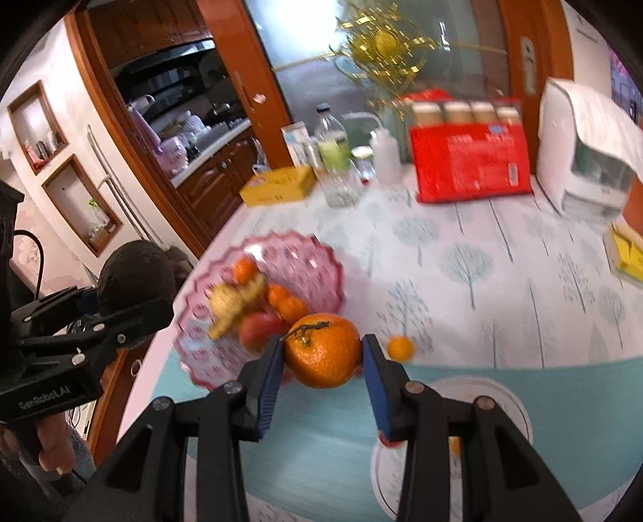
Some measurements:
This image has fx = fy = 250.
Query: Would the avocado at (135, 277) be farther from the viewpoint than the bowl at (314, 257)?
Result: nope
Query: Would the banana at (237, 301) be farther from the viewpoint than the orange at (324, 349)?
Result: yep
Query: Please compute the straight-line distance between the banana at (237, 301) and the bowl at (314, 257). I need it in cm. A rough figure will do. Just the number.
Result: 13
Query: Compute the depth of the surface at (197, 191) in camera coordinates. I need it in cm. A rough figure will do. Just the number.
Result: 127
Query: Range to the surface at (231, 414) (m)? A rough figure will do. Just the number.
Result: 0.07
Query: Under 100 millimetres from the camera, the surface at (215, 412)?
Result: yep
